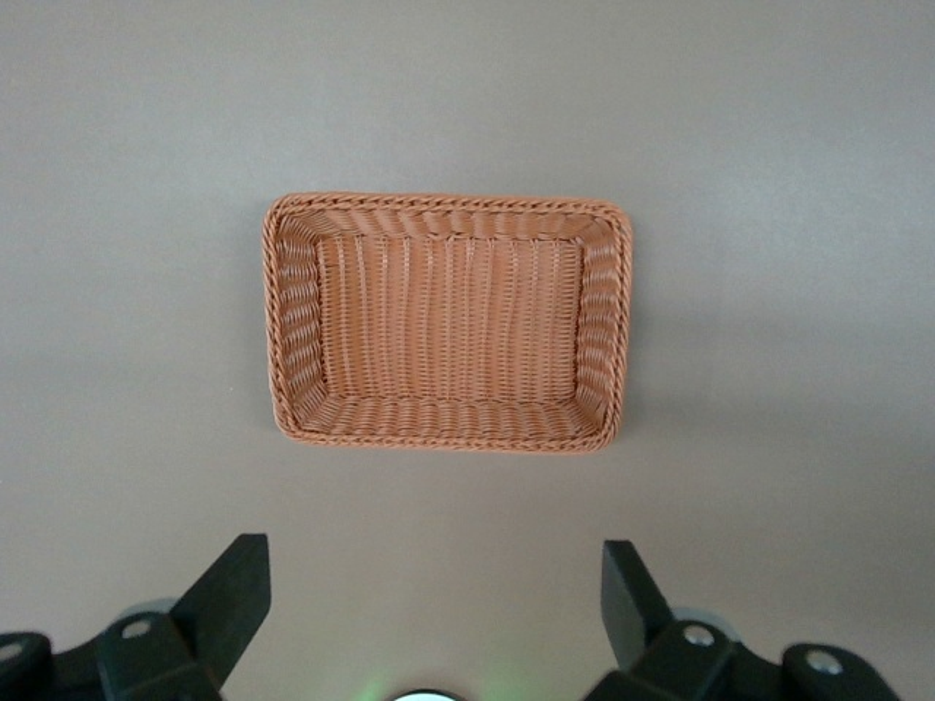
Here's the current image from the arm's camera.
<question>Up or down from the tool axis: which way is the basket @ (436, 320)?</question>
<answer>up</answer>
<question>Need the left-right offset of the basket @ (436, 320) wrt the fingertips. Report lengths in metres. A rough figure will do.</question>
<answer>left: 0.03</answer>
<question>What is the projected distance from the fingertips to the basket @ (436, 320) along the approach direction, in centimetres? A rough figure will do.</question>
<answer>44</answer>
